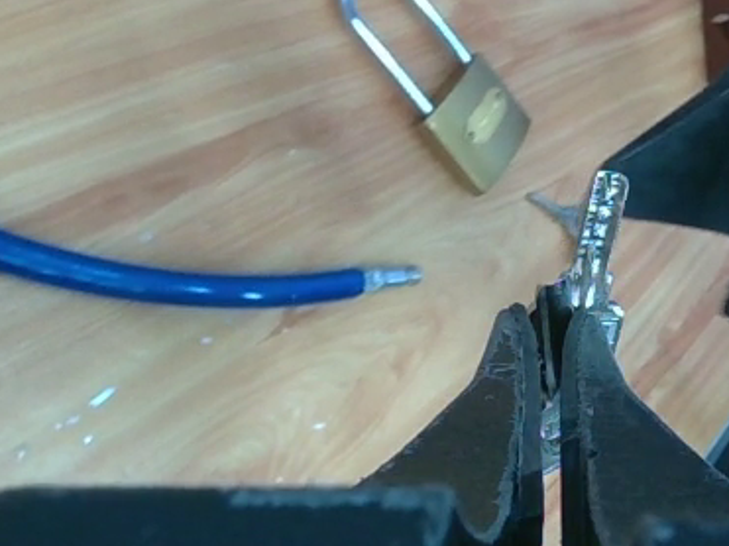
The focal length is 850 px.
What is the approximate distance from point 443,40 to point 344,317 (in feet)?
0.487

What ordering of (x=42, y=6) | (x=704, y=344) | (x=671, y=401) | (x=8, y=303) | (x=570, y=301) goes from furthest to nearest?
(x=704, y=344)
(x=671, y=401)
(x=42, y=6)
(x=8, y=303)
(x=570, y=301)

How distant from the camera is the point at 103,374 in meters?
0.294

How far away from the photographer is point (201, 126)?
328 mm

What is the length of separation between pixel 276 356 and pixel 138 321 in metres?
0.051

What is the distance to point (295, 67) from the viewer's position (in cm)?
35.7

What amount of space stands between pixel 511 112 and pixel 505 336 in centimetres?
30.1

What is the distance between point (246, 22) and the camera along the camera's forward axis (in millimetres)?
347

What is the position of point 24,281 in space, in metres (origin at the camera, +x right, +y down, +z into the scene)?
(-0.099, 0.002, 0.286)

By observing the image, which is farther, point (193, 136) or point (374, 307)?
point (374, 307)

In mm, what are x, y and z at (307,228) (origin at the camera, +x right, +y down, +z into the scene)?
(-20, -18, 347)

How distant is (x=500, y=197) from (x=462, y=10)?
0.097 m

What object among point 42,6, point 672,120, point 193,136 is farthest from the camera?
point 193,136

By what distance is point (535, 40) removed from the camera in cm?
45.4

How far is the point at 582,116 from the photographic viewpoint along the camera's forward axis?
1.530 ft

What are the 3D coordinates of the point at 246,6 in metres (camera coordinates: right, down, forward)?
(-0.045, -0.105, 0.348)

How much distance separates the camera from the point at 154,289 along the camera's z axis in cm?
29.7

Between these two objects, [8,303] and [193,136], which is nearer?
[8,303]

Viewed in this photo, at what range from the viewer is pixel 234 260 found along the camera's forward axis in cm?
32.7

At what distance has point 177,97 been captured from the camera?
325mm

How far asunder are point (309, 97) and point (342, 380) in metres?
0.115

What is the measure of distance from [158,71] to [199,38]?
0.91 inches

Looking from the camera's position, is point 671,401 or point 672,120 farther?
point 671,401
